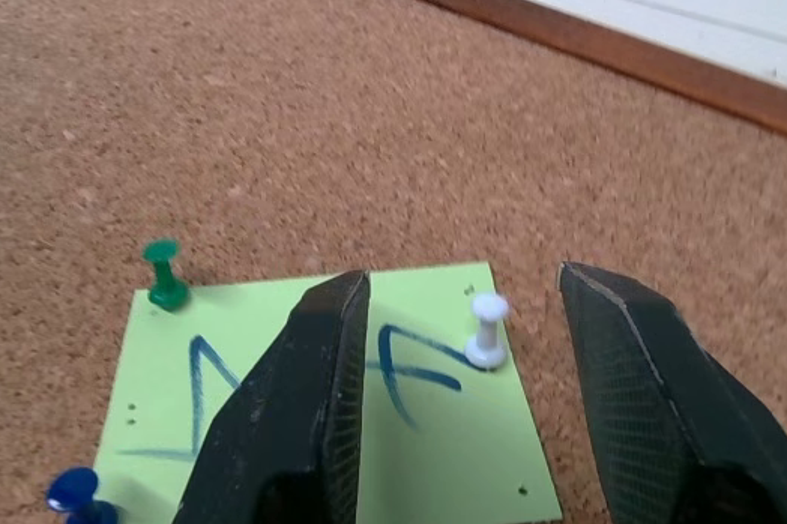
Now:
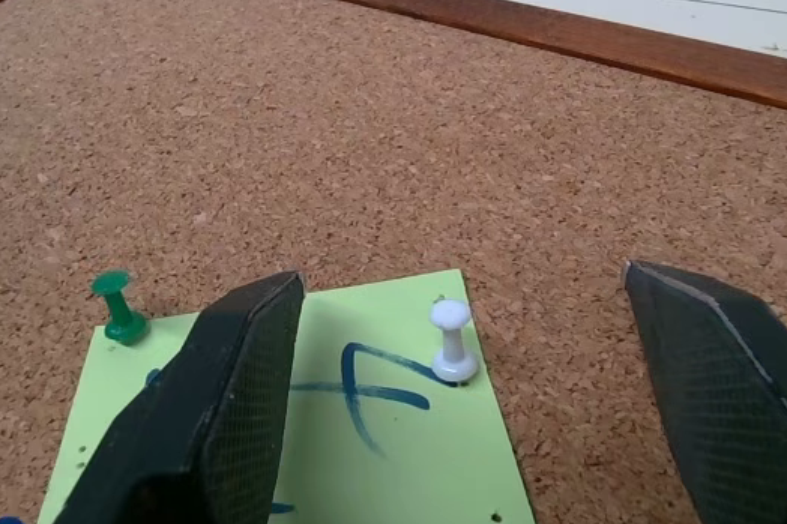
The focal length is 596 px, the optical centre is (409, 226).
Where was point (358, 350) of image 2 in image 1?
[393, 332]
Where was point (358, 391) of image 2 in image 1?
[394, 370]
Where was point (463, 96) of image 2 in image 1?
[489, 94]
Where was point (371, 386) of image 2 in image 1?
[407, 366]
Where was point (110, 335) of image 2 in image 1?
[154, 300]
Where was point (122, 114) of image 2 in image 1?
[148, 77]
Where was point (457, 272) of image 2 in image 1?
[486, 265]
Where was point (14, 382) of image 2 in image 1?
[57, 338]
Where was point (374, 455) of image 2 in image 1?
[411, 429]
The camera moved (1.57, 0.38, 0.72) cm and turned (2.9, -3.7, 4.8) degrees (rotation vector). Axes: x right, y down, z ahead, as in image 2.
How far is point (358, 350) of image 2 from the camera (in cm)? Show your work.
In image 1: (393, 332)
Lens distortion: small
Corrected for the turn = (393, 332) rotated by (-2.9, 3.7, -4.8) degrees = (442, 363)
Disparity in x = 442 − 358 = 84 px
Pixels from centre = 442 − 409 = 33 px
Depth = (focal length × move right − pixels from centre × move ahead) / disparity = (596 × 1.57 − 33 × 0.72) / 84 = (935.72 − 23.76) / 84 = 911.96 / 84 = 10.9 cm
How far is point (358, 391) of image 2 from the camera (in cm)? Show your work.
In image 1: (394, 370)
Lens distortion: small
Corrected for the turn = (394, 370) rotated by (-2.9, 3.7, -4.8) degrees = (446, 402)
Disparity in x = 446 − 358 = 88 px
Pixels from centre = 446 − 409 = 37 px
Depth = (focal length × move right − pixels from centre × move ahead) / disparity = (596 × 1.57 − 37 × 0.72) / 88 = (935.72 − 26.64) / 88 = 909.08 / 88 = 10.3 cm
